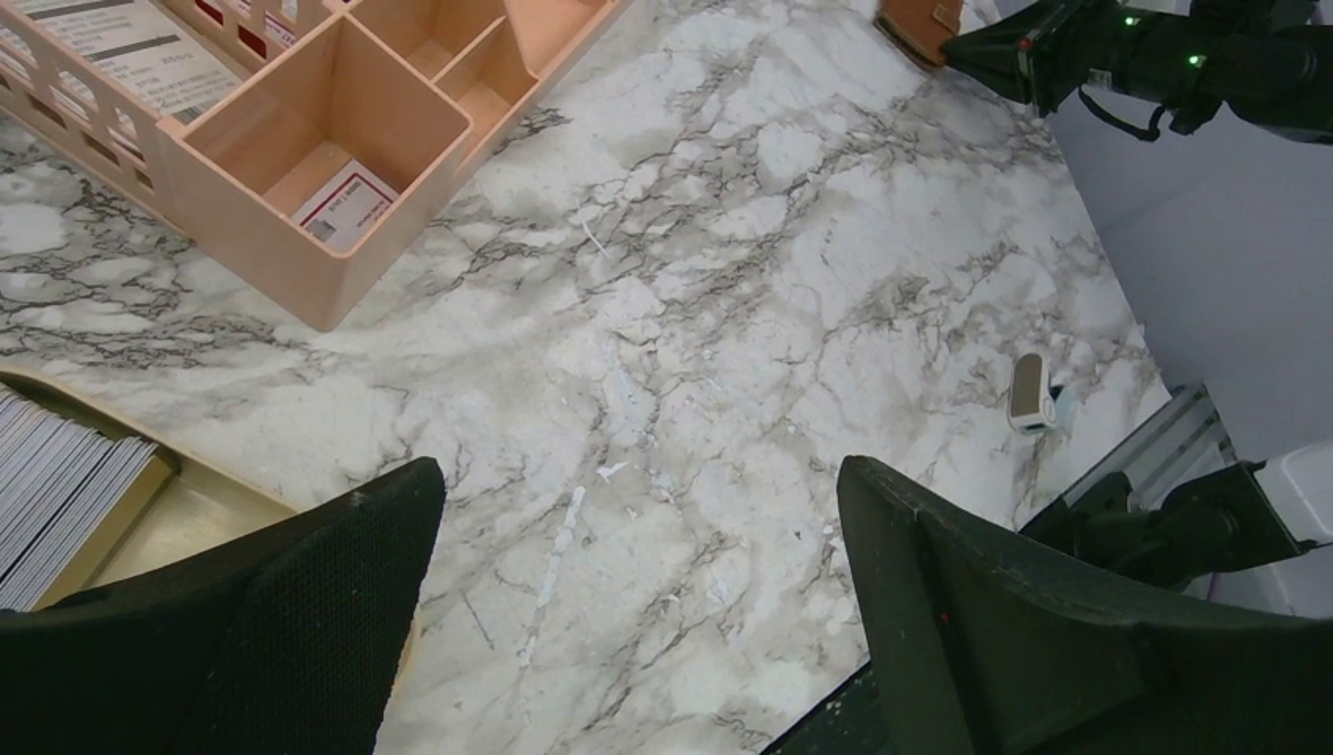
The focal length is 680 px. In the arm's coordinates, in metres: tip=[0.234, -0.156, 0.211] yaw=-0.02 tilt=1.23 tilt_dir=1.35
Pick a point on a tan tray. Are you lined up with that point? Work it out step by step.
Tan tray: pixel (400, 87)
Going straight down, the gripper lands at: (444, 539)
Gap right in the image: about -0.050 m
Gap up in the image: about 0.171 m
Image right, in the arm's axes = (cos(yaw), sin(yaw)) = (cos(-0.02), sin(-0.02)) = (1.000, -0.020)
Image up, in the arm's axes = (-sin(yaw), cos(yaw)) = (0.020, 1.000)
Move = gap right * image right + gap up * image up = -0.050 * (1.000, -0.020) + 0.171 * (0.020, 1.000) = (-0.047, 0.172) m
New position = tip + move = (0.234, -0.156) + (-0.047, 0.172) = (0.187, 0.016) m
Distance to move = sqrt((-0.047)^2 + 0.172^2) = 0.178 m
Lined up (within 0.02 m)? 0.178 >= 0.02, so no
